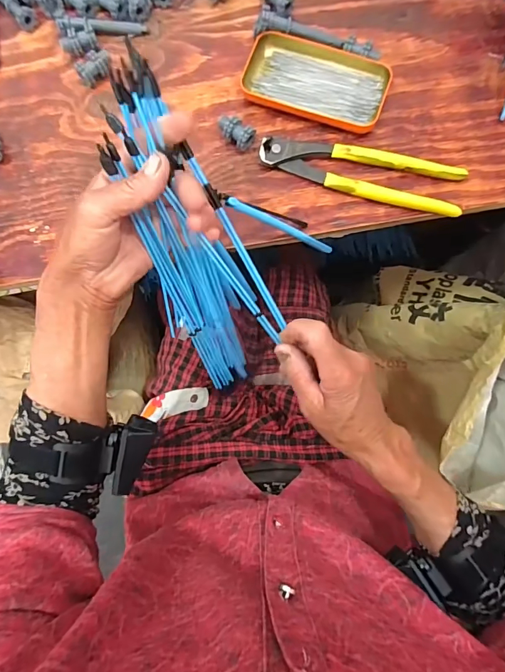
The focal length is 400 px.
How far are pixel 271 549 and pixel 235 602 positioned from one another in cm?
6.3

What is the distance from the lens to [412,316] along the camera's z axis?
2.343 ft

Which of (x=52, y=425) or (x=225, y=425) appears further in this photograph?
(x=225, y=425)

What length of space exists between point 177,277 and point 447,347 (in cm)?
51.6

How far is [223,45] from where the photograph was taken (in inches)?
17.52

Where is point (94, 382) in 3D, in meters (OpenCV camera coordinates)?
(-0.133, 0.040, 0.343)

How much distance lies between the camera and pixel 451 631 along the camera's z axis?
0.910 feet

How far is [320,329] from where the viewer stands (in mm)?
336

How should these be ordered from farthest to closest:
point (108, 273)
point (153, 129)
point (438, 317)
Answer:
point (438, 317) > point (108, 273) > point (153, 129)

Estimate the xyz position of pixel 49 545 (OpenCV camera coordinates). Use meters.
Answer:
(-0.142, 0.147, 0.284)

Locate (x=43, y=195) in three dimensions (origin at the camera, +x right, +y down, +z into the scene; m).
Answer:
(-0.221, -0.149, 0.428)

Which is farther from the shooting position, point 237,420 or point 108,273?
point 237,420

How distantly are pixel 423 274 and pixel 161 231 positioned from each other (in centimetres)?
69.3

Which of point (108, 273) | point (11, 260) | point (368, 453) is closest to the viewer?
point (108, 273)

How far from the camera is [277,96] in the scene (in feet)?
1.390

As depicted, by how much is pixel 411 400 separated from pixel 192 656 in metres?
0.750

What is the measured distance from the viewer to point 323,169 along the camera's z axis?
41.2 centimetres

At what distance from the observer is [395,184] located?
0.420 m

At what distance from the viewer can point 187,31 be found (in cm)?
45.2

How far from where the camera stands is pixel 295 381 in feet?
1.192

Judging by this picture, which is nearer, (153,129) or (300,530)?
(153,129)

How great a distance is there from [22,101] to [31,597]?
18.72 inches

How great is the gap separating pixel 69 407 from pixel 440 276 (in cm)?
76.8
